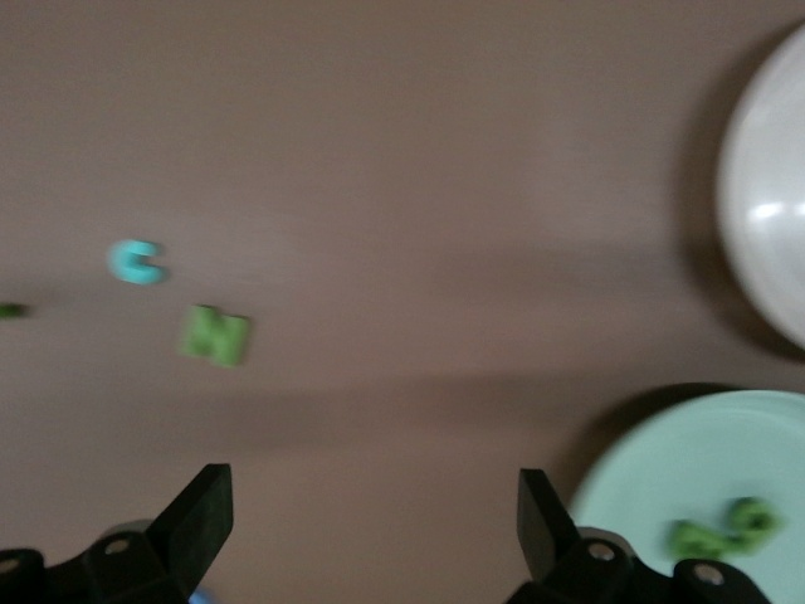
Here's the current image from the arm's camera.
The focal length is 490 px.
Input: how far to the green plate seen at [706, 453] from the fingertips
Output: 21.9 cm
